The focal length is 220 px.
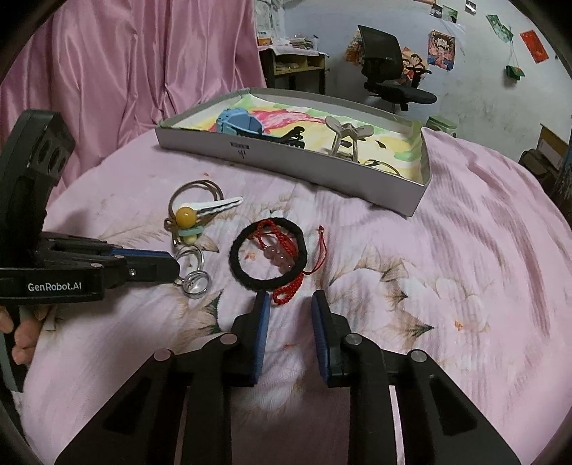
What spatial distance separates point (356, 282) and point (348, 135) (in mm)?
145

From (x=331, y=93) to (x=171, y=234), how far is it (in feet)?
6.863

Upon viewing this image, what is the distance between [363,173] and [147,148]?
1.033 ft

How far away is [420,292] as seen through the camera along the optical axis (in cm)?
11.4

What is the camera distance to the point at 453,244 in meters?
0.145

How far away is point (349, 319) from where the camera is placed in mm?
105

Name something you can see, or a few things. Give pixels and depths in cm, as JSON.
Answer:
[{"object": "black office chair", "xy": [389, 74], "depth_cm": 119.8}]

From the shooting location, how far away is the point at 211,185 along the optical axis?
0.200 meters

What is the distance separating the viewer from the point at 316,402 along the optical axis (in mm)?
78

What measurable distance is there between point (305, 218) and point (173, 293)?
0.106 meters

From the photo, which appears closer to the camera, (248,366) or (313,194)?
(248,366)

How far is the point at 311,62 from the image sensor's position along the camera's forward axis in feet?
4.049

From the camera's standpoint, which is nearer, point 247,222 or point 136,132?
point 247,222

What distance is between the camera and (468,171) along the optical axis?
0.758ft

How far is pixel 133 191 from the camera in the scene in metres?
0.187

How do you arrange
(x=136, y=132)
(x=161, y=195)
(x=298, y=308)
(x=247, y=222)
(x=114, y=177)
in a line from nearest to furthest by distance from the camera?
(x=298, y=308) < (x=247, y=222) < (x=161, y=195) < (x=114, y=177) < (x=136, y=132)

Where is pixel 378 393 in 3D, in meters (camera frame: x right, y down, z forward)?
(0.027, 0.045, 0.050)

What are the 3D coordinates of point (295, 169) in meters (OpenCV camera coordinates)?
(0.007, -0.066, 0.196)
